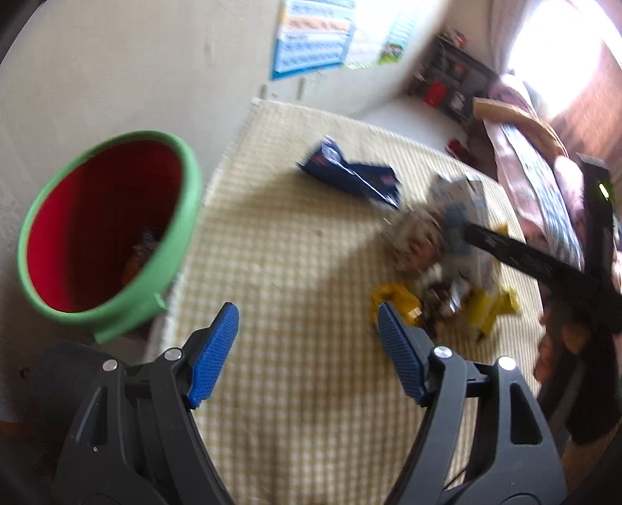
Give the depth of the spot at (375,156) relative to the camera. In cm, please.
Roughly 32.5 cm from the viewpoint.
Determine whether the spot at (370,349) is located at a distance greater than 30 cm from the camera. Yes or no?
No.
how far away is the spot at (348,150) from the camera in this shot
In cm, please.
Looks like 31.6 cm.
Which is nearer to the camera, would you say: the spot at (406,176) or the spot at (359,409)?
The closer one is the spot at (359,409).
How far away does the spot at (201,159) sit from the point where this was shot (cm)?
Roughly 52.1 cm from the viewpoint.
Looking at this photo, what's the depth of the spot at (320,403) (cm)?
About 15.5 cm.
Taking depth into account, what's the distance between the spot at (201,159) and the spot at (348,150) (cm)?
Around 38.9 cm, point to point.
